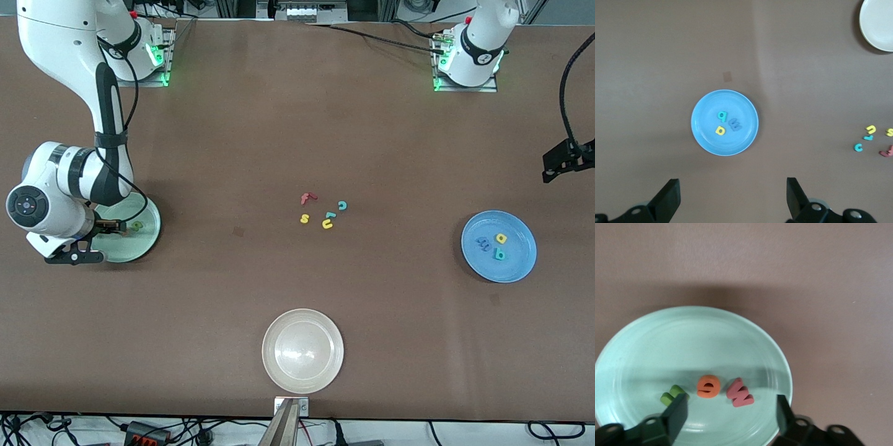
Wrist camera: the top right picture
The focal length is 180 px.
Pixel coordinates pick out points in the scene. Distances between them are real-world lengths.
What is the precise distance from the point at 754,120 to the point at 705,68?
0.214 metres

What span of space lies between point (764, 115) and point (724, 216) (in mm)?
349

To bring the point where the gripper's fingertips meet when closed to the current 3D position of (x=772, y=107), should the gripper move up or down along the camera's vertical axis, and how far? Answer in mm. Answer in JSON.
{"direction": "up", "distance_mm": 81}

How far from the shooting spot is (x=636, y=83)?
544 millimetres

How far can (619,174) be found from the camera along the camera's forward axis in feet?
1.857

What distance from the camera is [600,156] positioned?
561mm

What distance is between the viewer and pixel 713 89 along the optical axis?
1.795 ft

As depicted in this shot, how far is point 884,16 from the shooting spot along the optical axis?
528 mm

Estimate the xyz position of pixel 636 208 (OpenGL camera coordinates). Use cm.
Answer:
(-6.4, -5.6, -10.5)

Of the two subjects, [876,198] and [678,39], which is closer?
[678,39]

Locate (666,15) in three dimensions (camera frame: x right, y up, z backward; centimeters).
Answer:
(-23.4, 29.0, -52.9)

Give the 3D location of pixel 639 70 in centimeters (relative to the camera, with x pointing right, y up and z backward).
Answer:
(-31.9, 12.9, -54.1)

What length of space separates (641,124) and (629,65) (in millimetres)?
182

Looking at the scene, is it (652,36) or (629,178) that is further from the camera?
(629,178)

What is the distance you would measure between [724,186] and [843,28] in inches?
23.88

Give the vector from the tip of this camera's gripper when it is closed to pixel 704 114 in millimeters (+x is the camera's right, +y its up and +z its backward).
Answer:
(-111, 59, -379)

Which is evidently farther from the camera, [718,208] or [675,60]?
[718,208]

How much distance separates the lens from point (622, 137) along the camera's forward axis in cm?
55.7

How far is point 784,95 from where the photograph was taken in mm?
550

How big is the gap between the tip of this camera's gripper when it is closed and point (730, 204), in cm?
47.4

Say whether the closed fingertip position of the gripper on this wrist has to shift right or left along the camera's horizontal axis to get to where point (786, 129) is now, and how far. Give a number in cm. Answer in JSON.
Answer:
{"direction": "right", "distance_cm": 13.6}

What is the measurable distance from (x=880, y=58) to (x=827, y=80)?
17.5 cm

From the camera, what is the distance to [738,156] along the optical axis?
1.850ft

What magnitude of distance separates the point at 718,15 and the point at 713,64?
147 mm

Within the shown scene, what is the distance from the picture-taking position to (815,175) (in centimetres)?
57.0
